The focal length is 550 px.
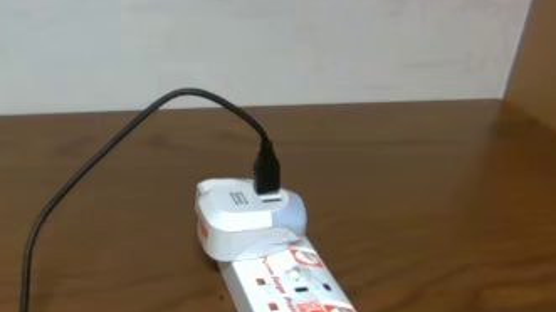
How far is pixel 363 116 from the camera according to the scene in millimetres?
669

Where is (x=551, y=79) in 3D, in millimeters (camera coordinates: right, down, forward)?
(305, -85, 698)

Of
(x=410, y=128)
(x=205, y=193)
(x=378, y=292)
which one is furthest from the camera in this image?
(x=410, y=128)

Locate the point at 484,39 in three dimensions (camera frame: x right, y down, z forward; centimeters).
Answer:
(24.2, -13.9, 72.5)

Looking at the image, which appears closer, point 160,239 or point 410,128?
point 160,239

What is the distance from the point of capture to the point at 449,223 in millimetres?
475

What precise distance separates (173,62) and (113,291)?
1.056ft

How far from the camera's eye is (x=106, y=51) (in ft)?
1.860

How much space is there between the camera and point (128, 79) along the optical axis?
1.936ft

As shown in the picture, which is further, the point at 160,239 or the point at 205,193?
the point at 160,239

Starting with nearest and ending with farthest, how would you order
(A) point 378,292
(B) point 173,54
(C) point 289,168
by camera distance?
(A) point 378,292 → (C) point 289,168 → (B) point 173,54

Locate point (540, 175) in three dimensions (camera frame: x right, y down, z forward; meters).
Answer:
(0.245, 0.020, 0.577)

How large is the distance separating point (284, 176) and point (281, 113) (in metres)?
0.151

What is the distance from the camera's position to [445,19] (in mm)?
694

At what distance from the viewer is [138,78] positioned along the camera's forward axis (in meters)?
0.593

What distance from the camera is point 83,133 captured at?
0.542m

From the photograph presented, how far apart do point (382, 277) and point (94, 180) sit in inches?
9.84

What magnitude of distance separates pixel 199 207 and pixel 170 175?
0.451ft

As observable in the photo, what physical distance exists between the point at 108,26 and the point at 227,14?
12.9 centimetres

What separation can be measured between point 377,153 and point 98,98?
0.303 m

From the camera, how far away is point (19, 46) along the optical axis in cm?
53.1

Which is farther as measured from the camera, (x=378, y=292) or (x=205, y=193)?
(x=378, y=292)

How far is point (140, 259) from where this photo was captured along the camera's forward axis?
375 mm
